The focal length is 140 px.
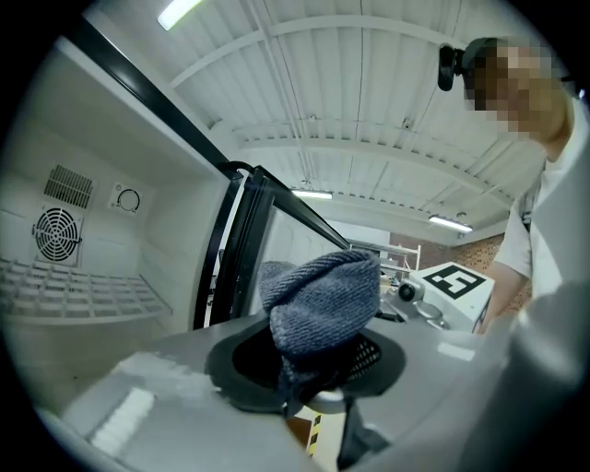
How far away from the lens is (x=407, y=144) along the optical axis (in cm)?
136.9

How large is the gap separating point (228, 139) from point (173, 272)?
9.037 feet

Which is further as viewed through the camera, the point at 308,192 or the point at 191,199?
the point at 308,192

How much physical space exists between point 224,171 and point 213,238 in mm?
89

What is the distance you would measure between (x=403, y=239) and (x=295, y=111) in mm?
3763

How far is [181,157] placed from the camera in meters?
0.109

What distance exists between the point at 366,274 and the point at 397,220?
389.9 centimetres

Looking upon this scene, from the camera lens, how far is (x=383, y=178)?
86.46 inches

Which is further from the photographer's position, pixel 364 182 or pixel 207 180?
pixel 364 182

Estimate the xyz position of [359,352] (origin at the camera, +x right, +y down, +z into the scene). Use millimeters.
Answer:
(35, 67, 65)

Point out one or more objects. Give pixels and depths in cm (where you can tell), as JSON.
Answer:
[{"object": "fan grille", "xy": [58, 235]}, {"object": "blue-grey cloth", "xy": [323, 296], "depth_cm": 6.3}]

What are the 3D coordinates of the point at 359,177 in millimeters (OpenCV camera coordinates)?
(1137, -1188, 2415)

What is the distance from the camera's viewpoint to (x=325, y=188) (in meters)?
3.130

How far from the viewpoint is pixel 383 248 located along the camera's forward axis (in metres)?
2.694

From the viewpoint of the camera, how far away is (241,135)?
6.635 feet

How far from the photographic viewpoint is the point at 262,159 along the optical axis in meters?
2.541

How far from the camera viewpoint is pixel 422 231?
2.922m

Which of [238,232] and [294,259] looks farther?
[294,259]
